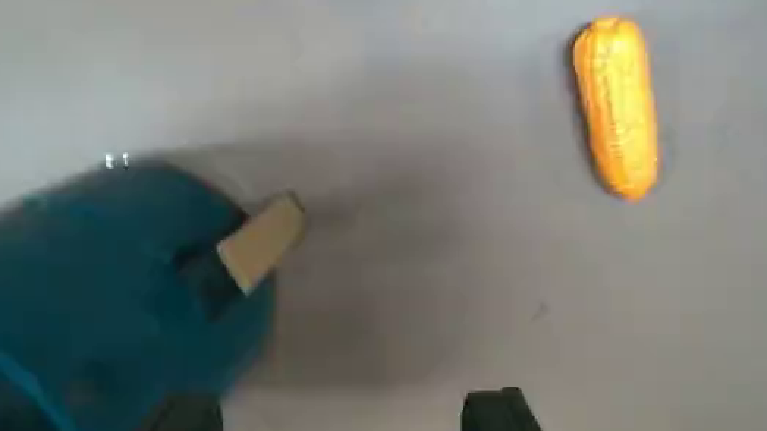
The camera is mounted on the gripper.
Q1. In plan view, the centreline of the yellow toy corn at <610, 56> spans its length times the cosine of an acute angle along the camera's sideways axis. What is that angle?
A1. 73 deg

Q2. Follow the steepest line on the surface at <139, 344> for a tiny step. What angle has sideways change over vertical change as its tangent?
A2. 4 deg

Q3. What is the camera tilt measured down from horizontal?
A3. 72 deg

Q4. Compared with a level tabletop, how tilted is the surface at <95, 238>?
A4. 83 deg

